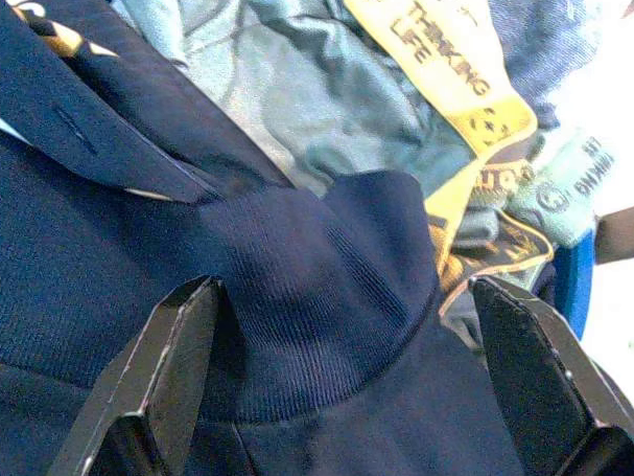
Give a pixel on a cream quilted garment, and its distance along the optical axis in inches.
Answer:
no cream quilted garment in view
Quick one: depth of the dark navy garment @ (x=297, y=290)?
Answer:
4.2 inches
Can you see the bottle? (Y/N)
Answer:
N
